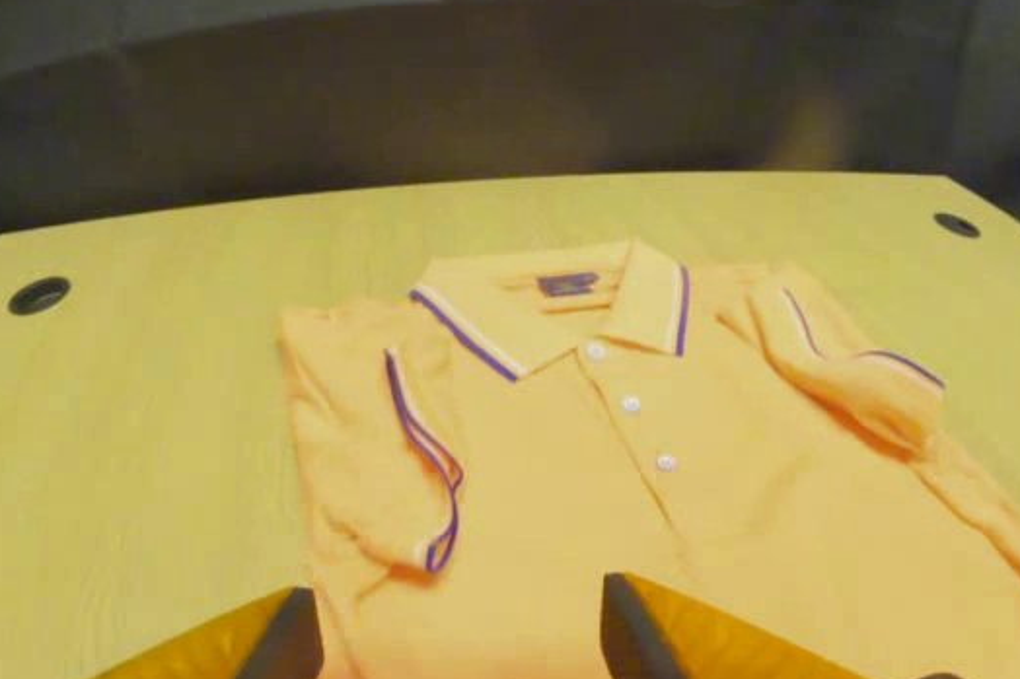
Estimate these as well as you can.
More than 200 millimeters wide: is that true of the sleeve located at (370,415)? No
